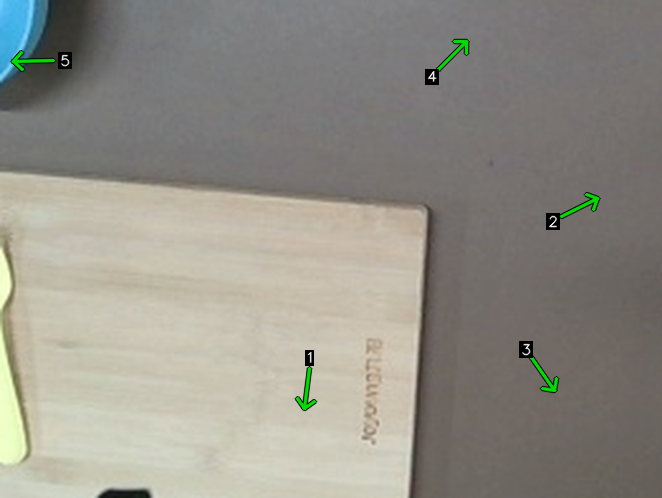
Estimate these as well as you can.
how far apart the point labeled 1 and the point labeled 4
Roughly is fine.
25 cm
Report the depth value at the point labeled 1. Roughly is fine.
64 cm
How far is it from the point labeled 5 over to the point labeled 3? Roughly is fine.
37 cm
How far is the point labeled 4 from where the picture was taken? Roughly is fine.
57 cm
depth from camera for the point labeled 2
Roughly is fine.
58 cm
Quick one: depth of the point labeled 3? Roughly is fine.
61 cm
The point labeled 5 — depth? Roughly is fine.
58 cm
